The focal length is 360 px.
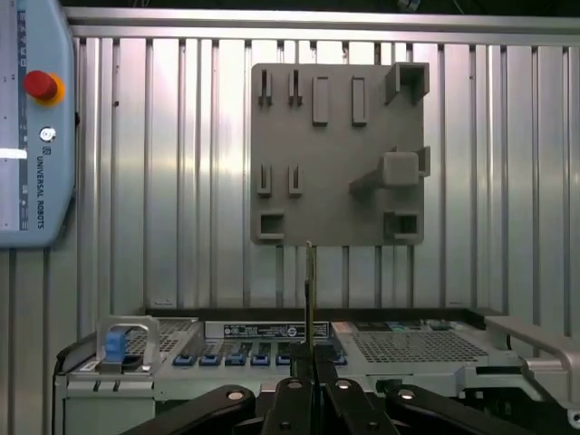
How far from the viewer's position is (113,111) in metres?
0.432

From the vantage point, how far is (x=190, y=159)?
43.0 cm

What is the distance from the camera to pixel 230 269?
16.98 inches

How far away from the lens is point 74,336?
42.1cm

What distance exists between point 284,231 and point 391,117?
18.9 cm

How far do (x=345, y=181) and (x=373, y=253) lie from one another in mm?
93

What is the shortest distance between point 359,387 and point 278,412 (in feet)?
0.096

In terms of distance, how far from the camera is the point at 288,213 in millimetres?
427

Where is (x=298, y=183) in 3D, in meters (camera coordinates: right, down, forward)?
(0.011, -0.044, 0.404)

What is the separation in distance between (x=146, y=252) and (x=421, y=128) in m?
0.363

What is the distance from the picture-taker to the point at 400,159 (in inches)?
11.44

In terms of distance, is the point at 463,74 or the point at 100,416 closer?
the point at 100,416

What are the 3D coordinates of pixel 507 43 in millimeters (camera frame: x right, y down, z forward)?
(274, -224, 443)

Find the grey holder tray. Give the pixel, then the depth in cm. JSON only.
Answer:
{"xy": [335, 136], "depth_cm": 42.8}

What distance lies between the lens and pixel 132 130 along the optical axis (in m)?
0.429

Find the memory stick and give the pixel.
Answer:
(311, 291)

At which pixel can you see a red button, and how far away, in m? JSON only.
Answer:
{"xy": [40, 83], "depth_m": 0.374}

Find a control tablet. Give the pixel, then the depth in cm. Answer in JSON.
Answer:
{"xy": [27, 136], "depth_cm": 39.4}

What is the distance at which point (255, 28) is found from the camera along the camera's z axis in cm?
44.0

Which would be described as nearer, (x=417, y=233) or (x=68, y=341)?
(x=417, y=233)

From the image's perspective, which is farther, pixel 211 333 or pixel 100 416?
pixel 211 333
